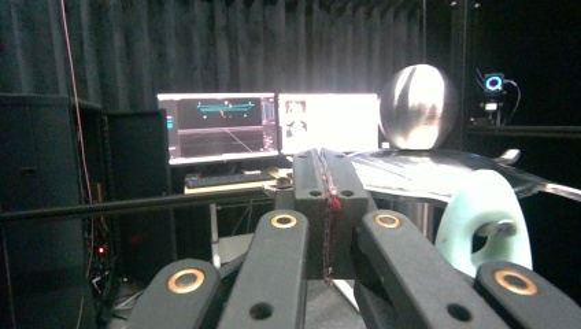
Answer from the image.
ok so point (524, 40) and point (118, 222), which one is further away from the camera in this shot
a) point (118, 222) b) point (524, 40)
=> a) point (118, 222)
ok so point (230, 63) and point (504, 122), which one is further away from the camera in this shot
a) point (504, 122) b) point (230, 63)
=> b) point (230, 63)
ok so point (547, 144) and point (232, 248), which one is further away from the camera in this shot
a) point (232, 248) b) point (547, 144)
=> a) point (232, 248)
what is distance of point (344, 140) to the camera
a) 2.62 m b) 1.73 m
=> b) 1.73 m
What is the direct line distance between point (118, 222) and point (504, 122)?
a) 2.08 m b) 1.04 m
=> a) 2.08 m
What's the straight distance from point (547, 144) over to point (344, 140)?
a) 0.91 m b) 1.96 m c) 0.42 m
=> a) 0.91 m
